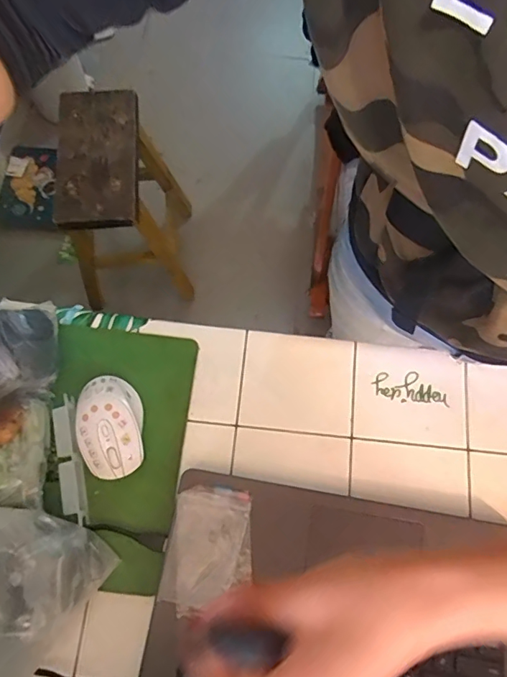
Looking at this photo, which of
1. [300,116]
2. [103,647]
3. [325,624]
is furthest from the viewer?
[300,116]

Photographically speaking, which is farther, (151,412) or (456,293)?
(151,412)

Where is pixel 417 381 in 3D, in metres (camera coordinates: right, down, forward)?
(0.176, 0.047, 0.514)

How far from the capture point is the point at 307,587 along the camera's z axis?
8.95 inches

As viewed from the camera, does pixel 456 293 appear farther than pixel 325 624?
Yes

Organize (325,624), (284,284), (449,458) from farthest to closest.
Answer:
(284,284) → (449,458) → (325,624)

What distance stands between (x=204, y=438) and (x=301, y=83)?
4.532 feet

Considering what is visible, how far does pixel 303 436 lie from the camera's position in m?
0.498

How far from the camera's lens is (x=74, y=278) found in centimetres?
147.3

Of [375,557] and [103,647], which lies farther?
[103,647]

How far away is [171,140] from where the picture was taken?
1.406 metres

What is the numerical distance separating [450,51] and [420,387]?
14.71 inches

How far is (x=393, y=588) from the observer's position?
0.213m

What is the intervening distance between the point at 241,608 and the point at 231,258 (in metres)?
1.171

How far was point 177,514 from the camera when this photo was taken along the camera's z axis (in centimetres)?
44.8

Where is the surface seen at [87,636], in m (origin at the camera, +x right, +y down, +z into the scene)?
(-0.153, 0.274, 0.441)

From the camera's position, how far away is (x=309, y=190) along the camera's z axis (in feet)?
4.579

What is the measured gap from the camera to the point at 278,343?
0.523 meters

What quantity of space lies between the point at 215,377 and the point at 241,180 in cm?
108.9

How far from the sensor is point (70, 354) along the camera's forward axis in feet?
1.667

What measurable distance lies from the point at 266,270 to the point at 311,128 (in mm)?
532

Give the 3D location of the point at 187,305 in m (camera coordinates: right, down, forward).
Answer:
(-0.176, -0.089, 1.281)

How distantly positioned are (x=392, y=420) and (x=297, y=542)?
160 mm
